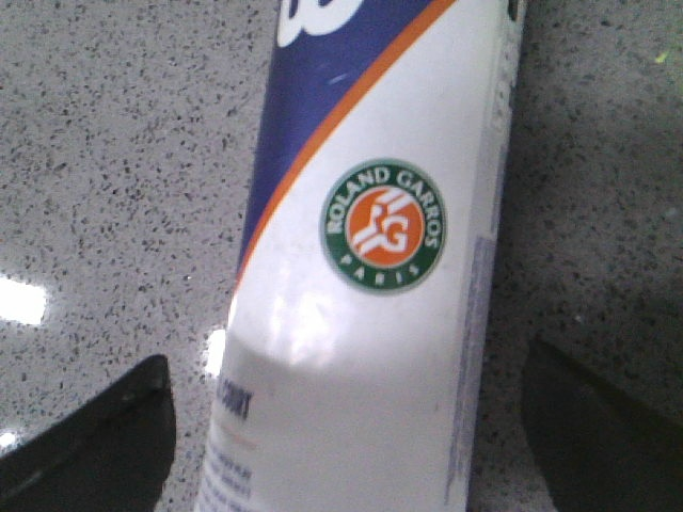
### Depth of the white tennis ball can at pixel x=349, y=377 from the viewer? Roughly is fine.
The white tennis ball can at pixel x=349, y=377 is at a depth of 4 in.

